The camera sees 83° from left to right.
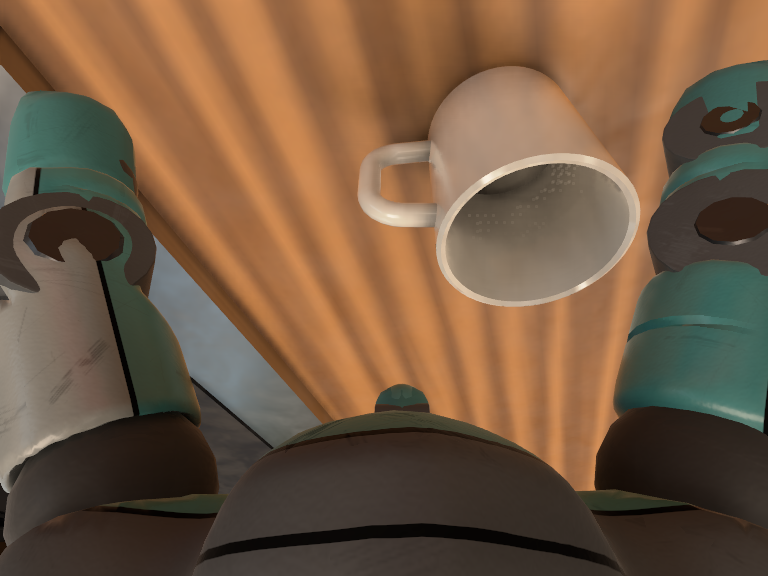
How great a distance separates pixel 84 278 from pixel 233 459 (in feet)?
1.759

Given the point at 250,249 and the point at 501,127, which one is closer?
the point at 501,127

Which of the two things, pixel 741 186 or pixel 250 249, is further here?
pixel 250 249

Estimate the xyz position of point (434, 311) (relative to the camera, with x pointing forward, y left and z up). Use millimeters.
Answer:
(366, -42, -20)

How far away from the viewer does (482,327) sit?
1.251ft

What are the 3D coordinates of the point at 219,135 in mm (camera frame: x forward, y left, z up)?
(254, 96, 89)

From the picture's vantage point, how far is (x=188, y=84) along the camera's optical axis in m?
0.233

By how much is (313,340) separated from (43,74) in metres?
0.258

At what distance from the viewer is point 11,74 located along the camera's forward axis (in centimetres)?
21.3

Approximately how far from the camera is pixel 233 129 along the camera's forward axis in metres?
0.251

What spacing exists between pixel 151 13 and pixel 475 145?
169mm

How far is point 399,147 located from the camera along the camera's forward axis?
230mm

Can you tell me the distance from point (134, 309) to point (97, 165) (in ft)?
0.115

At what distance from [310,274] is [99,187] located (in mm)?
257

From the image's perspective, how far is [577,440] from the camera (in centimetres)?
54.2

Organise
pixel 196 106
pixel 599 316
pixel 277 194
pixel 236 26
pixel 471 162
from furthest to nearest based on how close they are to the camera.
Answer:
1. pixel 599 316
2. pixel 277 194
3. pixel 196 106
4. pixel 236 26
5. pixel 471 162

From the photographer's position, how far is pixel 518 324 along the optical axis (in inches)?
14.88

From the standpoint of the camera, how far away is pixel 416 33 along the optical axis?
0.215 m

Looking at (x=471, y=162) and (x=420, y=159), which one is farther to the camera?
(x=420, y=159)

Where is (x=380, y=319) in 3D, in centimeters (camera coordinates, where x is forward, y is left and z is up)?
(37.4, 0.3, -2.7)

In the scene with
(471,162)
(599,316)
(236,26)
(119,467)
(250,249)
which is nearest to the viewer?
(119,467)

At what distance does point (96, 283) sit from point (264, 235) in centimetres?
24.9

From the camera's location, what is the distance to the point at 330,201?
0.287 meters
